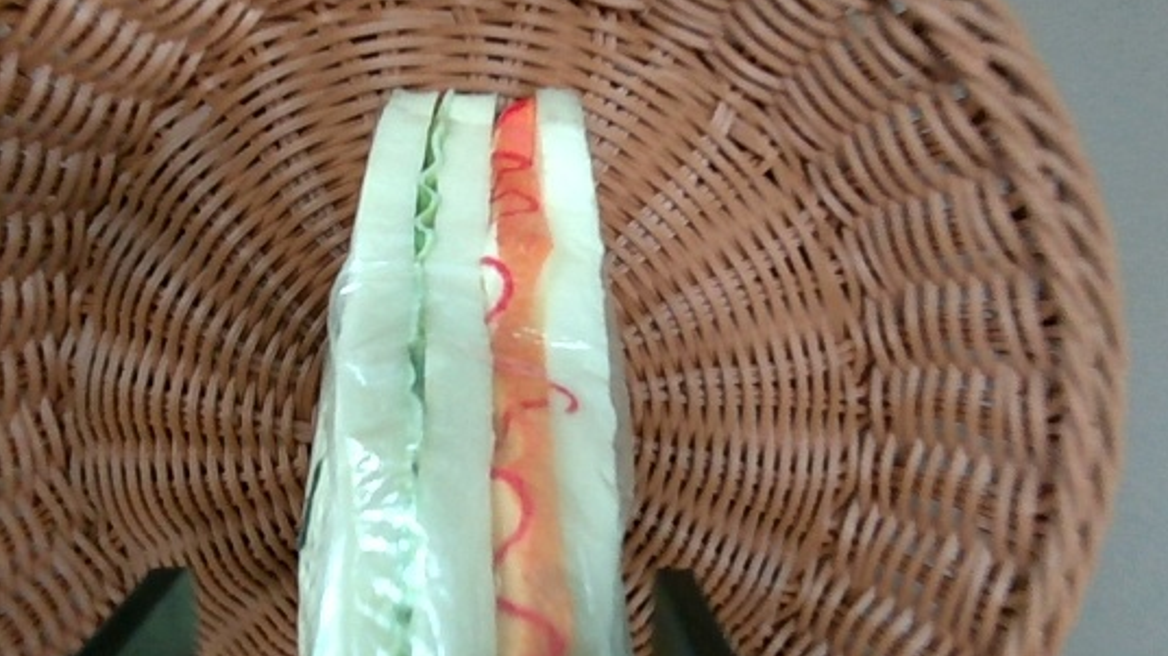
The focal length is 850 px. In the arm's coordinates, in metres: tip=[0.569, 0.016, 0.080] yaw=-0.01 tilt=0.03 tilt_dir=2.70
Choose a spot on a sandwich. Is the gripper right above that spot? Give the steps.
Sandwich: pixel (467, 504)
Where the gripper would land: (429, 589)
Gap right in the image ≈ 0.009 m
Gap up in the image ≈ 0.026 m
Image right, in the arm's axes = (cos(yaw), sin(yaw)) = (cos(-0.01), sin(-0.01)) = (1.000, -0.010)
Image up, in the arm's axes = (-sin(yaw), cos(yaw)) = (0.010, 1.000)
Move = gap right × image right + gap up × image up = 0.009 × (1.000, -0.010) + 0.026 × (0.010, 1.000) = (0.009, 0.026) m
Target = tip + move = (0.569, 0.016) + (0.009, 0.026) = (0.578, 0.042) m
Length of the move = √(0.009² + 0.026²) = 0.028 m
Lined up (within 0.02 m)? 0.028 ≥ 0.02, so no
